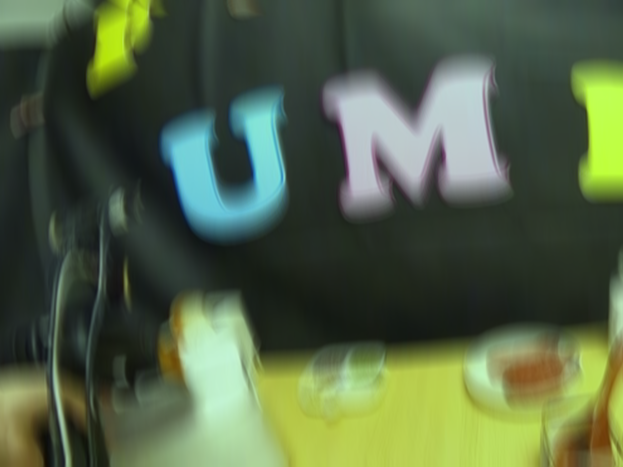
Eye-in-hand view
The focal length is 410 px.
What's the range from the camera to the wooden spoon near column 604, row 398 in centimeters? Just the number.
27.7
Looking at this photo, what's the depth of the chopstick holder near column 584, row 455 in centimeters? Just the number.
26.2
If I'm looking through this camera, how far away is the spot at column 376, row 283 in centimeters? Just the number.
85.8
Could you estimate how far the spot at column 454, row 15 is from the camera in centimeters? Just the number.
72.0
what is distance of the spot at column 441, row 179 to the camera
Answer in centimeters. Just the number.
78.0
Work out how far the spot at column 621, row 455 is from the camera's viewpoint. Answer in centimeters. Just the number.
22.7
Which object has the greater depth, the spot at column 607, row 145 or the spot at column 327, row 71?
spot at column 327, row 71
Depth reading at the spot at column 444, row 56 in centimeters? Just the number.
73.9
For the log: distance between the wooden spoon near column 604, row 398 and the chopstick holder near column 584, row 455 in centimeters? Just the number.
7.0
